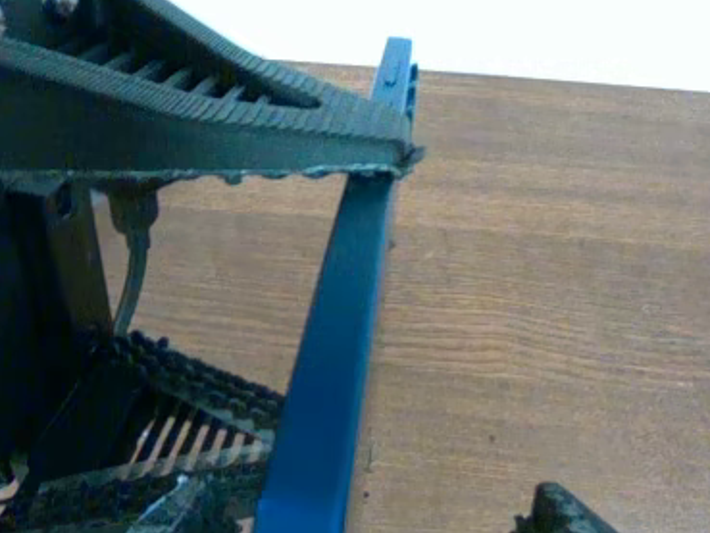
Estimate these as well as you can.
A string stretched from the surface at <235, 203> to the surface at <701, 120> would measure 0.366 meters.
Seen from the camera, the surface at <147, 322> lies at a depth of 0.418 meters.
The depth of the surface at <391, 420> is 0.381 meters.
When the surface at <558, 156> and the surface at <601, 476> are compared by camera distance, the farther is the surface at <558, 156>.
